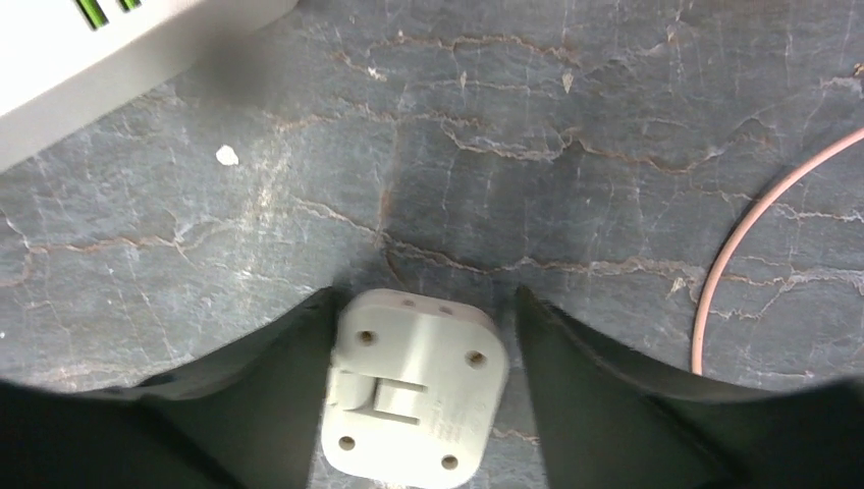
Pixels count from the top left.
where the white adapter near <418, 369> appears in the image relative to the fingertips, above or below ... below
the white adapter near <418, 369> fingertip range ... 0.9 inches
